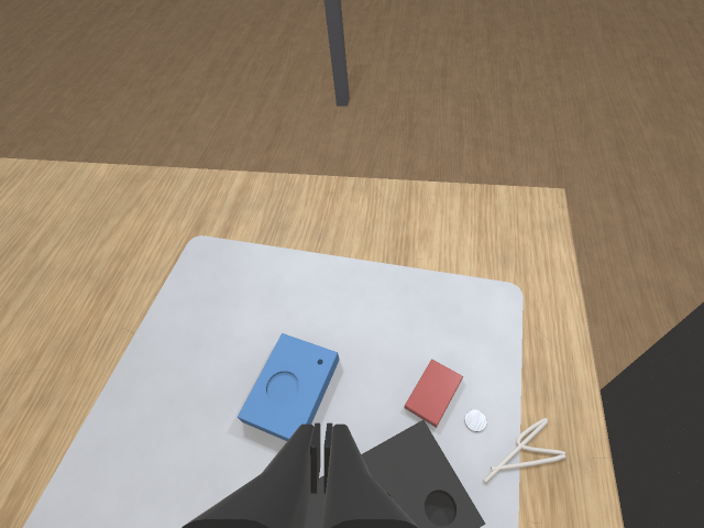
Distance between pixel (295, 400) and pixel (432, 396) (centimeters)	13.4
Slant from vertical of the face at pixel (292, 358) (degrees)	90
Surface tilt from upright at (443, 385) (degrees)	90
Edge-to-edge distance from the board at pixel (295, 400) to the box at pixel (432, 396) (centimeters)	8.0
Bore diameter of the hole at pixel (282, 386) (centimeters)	3.3
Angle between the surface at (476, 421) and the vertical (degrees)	90
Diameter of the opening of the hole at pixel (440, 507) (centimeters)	2.4
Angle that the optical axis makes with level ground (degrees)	54
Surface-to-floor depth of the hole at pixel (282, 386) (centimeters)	0.4
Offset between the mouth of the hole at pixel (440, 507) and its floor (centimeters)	1.3
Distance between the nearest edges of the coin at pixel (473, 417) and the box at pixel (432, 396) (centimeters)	1.8
